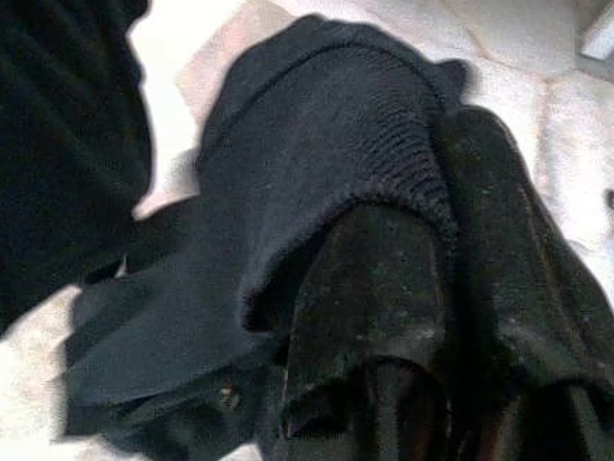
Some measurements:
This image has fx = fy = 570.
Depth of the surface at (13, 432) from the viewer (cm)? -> 66.9
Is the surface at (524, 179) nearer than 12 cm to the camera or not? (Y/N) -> Y
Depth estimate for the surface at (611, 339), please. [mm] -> 61
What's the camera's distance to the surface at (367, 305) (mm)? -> 57
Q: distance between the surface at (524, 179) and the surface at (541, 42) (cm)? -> 92.3
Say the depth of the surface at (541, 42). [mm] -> 876
